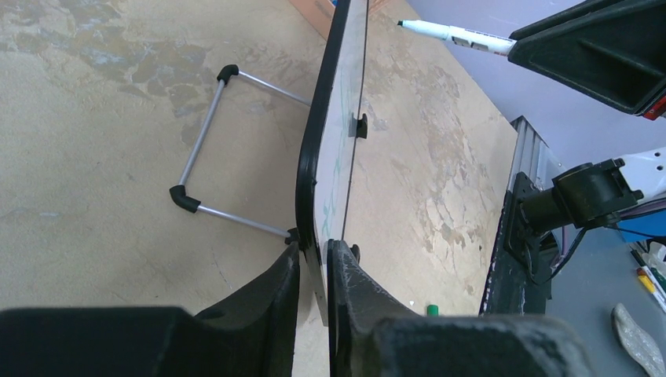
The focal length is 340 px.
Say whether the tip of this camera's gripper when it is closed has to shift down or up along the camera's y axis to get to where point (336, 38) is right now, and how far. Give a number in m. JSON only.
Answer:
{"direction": "up", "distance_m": 0.083}

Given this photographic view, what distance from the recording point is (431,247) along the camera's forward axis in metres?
0.41

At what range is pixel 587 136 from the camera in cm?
71.9

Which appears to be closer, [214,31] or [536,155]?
[214,31]

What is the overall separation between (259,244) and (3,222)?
0.16 m

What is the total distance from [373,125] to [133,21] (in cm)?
27.9

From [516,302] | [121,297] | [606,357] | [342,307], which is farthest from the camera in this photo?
[606,357]

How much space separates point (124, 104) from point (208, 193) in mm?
97

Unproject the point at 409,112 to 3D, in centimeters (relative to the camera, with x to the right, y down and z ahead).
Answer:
(10.7, -11.9, 50.6)

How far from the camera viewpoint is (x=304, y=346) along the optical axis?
0.895 ft

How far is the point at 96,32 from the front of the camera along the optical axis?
278 millimetres

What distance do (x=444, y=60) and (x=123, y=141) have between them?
0.59 m

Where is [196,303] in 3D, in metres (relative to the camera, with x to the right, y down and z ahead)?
(-0.101, 0.080, 0.240)

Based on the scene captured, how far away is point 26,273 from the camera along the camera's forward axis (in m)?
0.20

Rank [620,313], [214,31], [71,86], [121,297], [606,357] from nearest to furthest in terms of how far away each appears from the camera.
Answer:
[121,297] → [71,86] → [214,31] → [606,357] → [620,313]

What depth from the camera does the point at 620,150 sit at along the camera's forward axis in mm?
708

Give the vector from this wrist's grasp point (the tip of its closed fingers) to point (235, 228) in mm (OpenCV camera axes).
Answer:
(-78, 5, 131)

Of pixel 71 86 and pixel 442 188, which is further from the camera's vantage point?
pixel 442 188

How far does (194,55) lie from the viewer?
32.4cm

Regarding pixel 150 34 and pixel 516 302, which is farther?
pixel 516 302

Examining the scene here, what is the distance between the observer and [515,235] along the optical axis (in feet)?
1.70

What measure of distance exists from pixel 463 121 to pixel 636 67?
0.42 meters

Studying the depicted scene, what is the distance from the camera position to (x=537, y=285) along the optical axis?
1.638ft

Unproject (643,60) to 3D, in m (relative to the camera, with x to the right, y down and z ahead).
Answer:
(0.174, -0.074, 0.190)

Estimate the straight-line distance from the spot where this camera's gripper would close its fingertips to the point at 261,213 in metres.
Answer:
0.16

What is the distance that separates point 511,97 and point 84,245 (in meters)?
0.80

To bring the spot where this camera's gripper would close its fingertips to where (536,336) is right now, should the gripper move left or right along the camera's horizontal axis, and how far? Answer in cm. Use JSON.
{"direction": "right", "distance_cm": 2.8}
